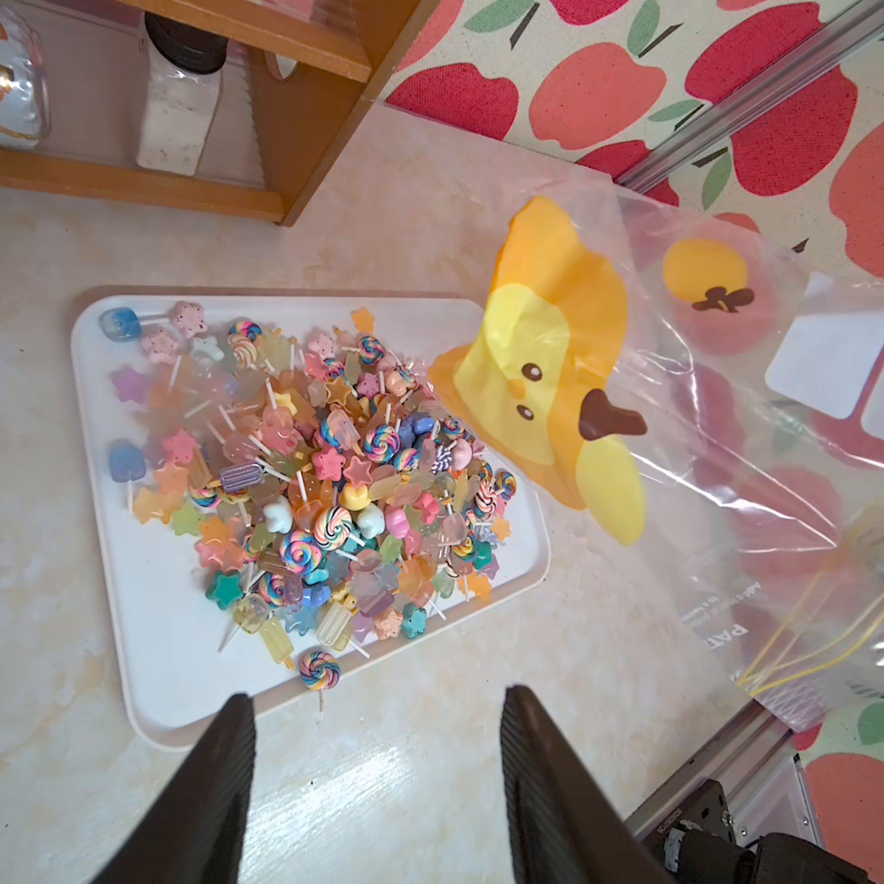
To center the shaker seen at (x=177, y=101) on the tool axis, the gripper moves 0.11 m left and 0.12 m up.
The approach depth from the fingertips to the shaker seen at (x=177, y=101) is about 0.28 m.
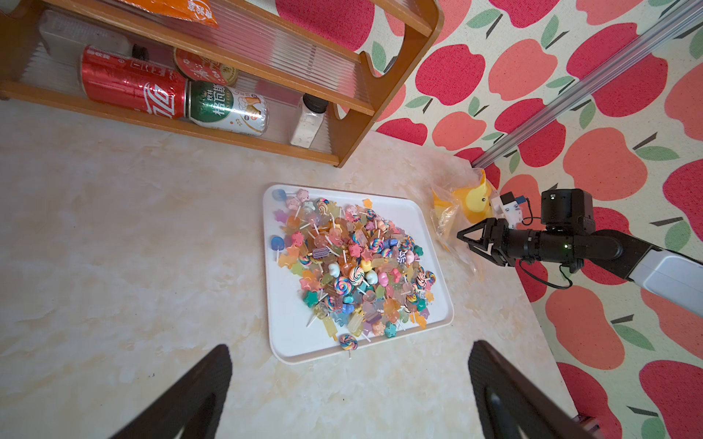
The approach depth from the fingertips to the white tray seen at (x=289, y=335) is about 0.18 m.
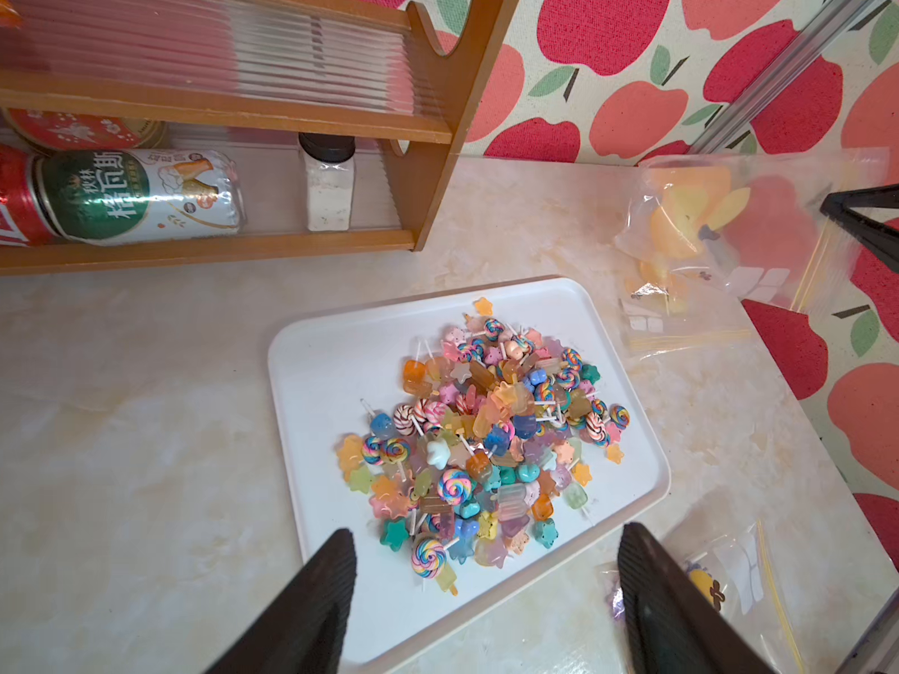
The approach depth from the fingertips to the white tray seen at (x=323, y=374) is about 0.23 m.
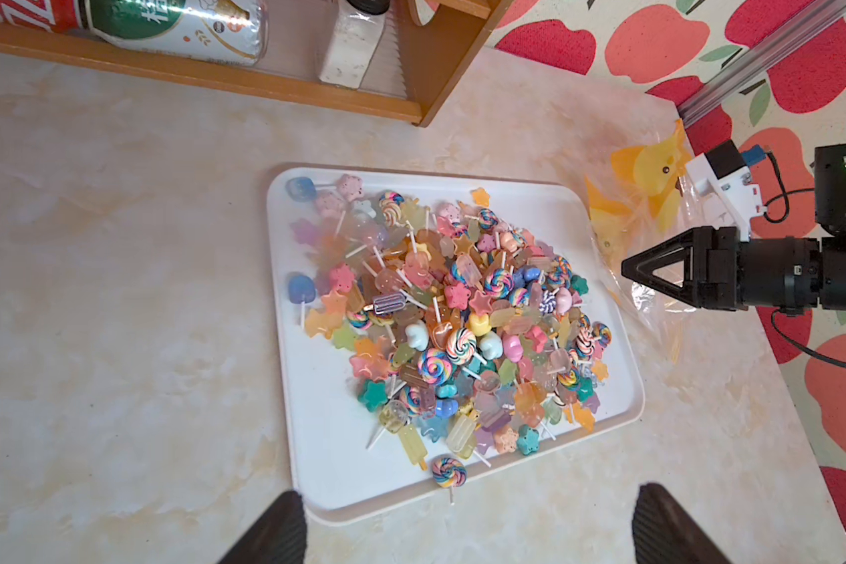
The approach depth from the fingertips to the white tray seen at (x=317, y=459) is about 0.17 m.
